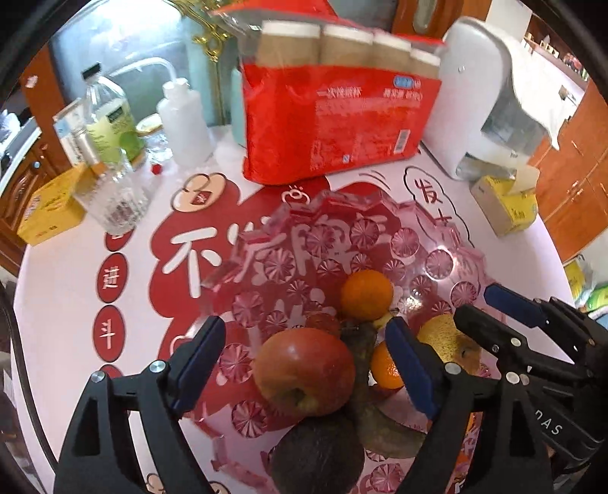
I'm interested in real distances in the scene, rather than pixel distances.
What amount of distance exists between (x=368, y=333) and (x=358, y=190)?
7.41 inches

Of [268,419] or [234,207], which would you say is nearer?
[268,419]

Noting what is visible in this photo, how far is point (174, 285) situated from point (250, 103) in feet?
0.645

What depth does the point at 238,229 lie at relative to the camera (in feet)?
0.819

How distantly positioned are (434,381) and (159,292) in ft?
0.793

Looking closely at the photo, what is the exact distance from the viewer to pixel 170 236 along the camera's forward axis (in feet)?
0.779

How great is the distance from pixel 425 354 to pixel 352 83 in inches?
9.40

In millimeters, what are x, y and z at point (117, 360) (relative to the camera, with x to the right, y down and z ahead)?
(-191, 106, 167)

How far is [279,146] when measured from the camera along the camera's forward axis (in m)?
0.225

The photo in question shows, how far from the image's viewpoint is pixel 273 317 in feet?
0.609

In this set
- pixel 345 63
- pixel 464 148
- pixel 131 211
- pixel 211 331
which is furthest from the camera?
pixel 464 148

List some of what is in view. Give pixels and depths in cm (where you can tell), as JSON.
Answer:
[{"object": "pink cut-glass fruit dish", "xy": [437, 262]}, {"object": "brown elongated fruit", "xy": [365, 365], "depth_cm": 16.5}]

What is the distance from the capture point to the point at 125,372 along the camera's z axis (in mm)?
163

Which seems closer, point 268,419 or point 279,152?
point 268,419

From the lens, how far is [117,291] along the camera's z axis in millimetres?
200

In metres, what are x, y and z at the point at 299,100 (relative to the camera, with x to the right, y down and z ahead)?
(-0.003, -0.147, 0.183)

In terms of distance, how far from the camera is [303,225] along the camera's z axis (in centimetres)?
18.9

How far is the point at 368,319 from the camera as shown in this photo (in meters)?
0.190
